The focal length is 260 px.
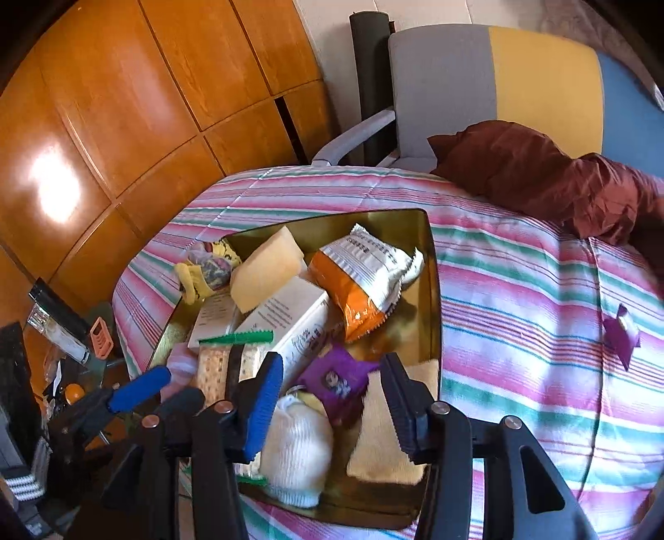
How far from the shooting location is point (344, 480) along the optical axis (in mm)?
155

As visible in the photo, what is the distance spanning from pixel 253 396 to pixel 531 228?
34.7 cm

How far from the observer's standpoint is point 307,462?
0.134 metres

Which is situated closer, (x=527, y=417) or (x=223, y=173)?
(x=527, y=417)

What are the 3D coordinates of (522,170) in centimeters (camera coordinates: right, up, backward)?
(23.3, 14.8, -21.9)

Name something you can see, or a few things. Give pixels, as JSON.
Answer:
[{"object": "gold tray", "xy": [434, 291]}]

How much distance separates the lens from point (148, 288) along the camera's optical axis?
43.1 cm

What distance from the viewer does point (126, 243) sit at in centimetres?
62.2

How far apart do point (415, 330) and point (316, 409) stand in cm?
11.3

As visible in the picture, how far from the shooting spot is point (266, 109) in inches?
34.06

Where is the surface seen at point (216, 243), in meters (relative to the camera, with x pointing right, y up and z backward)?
(-0.116, 0.048, -0.238)

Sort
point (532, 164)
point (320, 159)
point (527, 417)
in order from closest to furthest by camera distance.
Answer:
point (527, 417) → point (532, 164) → point (320, 159)

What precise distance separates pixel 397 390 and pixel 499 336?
0.156 meters

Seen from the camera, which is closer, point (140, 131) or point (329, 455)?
point (329, 455)

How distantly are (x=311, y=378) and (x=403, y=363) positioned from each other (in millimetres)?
79

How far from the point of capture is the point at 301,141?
106.2 cm

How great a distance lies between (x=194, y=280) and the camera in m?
0.216

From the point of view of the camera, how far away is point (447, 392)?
0.176 m
